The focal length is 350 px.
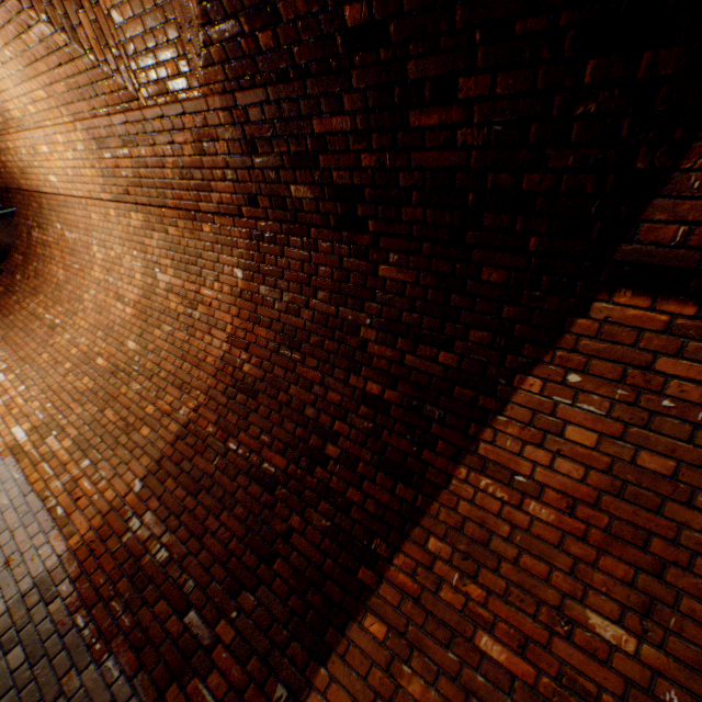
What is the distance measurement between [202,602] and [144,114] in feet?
12.4

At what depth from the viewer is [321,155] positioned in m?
2.10

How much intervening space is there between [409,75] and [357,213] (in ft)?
2.48

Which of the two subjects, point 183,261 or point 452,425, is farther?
point 183,261

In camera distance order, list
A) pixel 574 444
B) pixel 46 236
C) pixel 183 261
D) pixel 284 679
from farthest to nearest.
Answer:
pixel 46 236 → pixel 183 261 → pixel 284 679 → pixel 574 444

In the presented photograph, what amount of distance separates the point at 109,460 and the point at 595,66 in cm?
442

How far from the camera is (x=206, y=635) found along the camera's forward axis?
2.22m

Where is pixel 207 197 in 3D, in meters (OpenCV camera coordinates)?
(-1.25, -1.33, 3.05)

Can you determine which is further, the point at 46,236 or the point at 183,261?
the point at 46,236

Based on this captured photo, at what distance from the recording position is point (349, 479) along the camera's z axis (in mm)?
2514

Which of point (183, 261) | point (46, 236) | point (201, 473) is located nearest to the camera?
point (201, 473)

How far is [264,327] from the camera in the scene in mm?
3215

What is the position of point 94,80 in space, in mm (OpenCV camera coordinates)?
(-2310, -2439, 3166)

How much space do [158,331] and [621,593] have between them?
4584 millimetres

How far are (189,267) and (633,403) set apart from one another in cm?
399

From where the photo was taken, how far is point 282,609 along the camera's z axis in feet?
7.33

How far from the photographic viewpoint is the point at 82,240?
18.2ft

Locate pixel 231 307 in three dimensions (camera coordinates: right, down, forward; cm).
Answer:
(-118, -43, 348)

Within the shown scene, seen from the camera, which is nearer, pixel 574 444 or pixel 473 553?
pixel 574 444

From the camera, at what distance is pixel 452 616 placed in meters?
1.95

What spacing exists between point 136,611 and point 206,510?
721mm

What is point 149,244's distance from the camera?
4.29m

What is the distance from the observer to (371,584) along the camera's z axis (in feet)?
7.13
